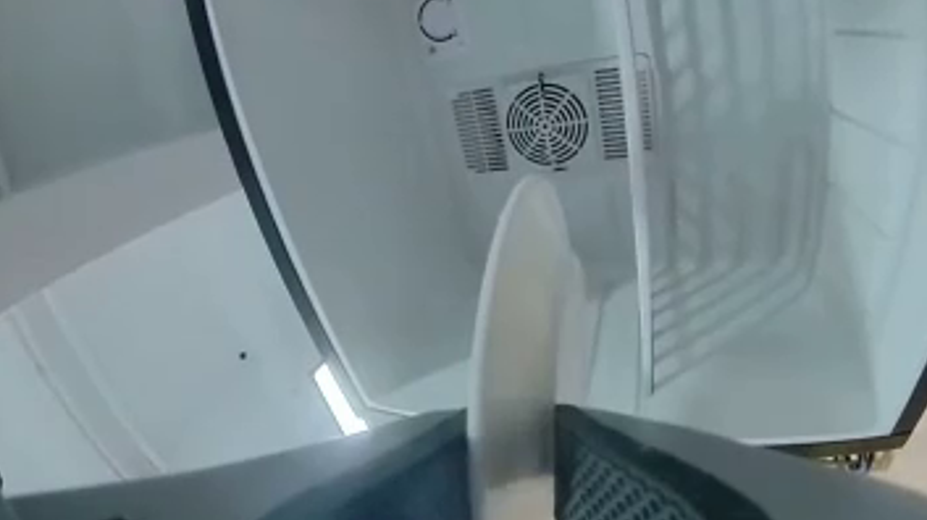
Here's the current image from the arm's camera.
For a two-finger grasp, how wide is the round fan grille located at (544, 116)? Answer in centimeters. roughly 8.0 centimeters
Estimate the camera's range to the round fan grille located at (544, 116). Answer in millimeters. 363 millimeters, roughly.
